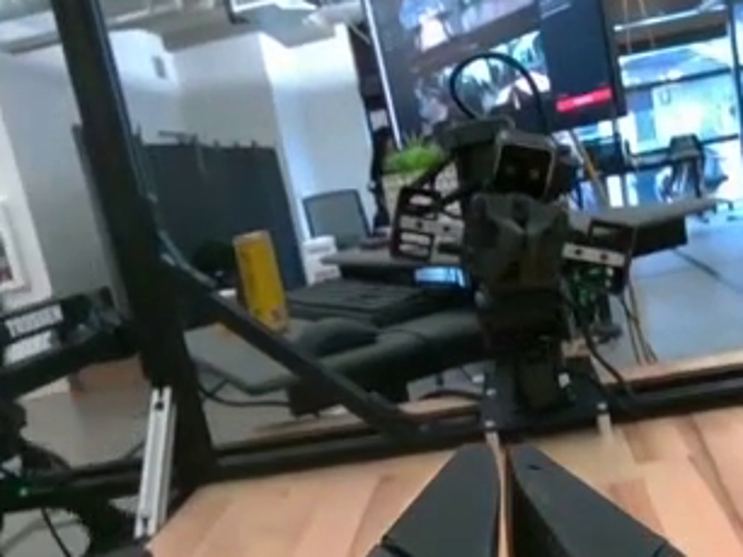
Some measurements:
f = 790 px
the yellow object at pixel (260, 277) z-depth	1190 mm.
